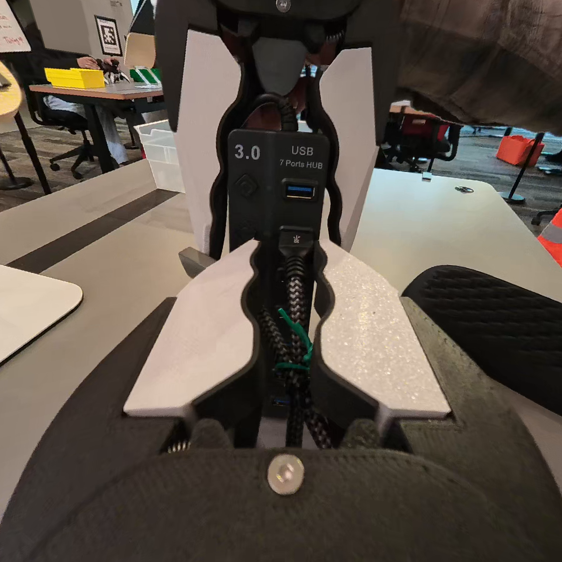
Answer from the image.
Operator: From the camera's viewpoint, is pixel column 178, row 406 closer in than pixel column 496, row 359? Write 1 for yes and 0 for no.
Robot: 1
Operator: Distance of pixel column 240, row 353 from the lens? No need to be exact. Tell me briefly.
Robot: Depth: 8 cm.
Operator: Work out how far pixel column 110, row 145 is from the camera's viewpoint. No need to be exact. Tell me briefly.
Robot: It's 245 cm away.
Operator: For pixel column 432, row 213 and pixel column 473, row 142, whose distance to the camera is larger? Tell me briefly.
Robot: I think pixel column 473, row 142.
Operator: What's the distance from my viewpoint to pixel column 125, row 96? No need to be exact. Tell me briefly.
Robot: 186 cm, roughly.
